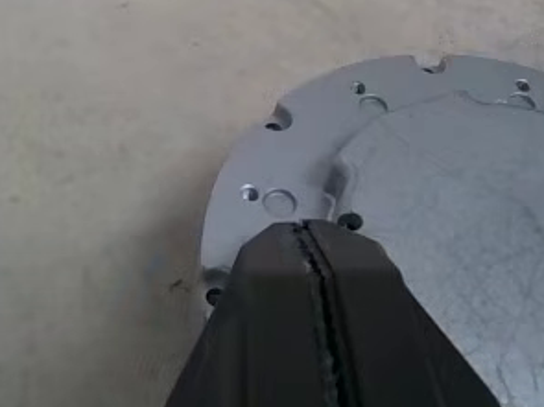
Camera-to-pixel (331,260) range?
7.9 cm

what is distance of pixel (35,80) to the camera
16.5 cm

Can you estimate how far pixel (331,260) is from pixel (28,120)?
10.2 cm

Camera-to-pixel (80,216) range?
14.6 cm

